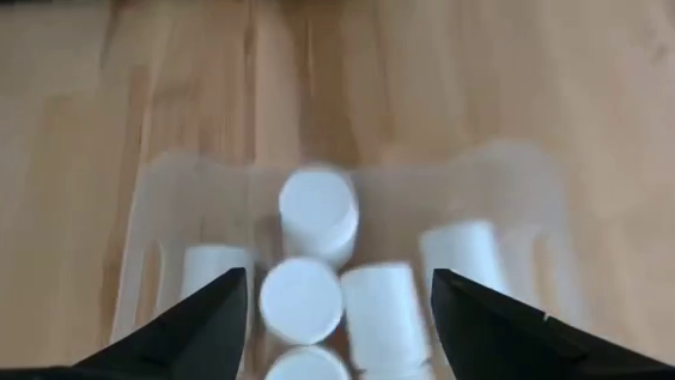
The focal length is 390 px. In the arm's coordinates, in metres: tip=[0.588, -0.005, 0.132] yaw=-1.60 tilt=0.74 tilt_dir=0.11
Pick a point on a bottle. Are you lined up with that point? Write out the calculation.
Bottle: pixel (390, 349)
Where the gripper would land, going straight down: (352, 321)
Offset right in the picture ~ 0.018 m
Offset up in the picture ~ -0.012 m
Picture right, in the arm's axes = (cos(yaw), sin(yaw)) = (cos(-1.60), sin(-1.60)) = (-0.029, -1.000)
Picture up, in the arm's axes = (-sin(yaw), cos(yaw)) = (1.000, -0.029)
Move = offset right * picture right + offset up * picture up = 0.018 * (-0.029, -1.000) + (-0.012) * (1.000, -0.029) = (-0.013, -0.018) m
Goal = tip + move = (0.588, -0.005) + (-0.013, -0.018) = (0.575, -0.023) m
Length of the move = sqrt((-0.013)**2 + (-0.018)**2) = 0.022 m
Lined up (within 0.02 m)? 0.022 >= 0.02, so no
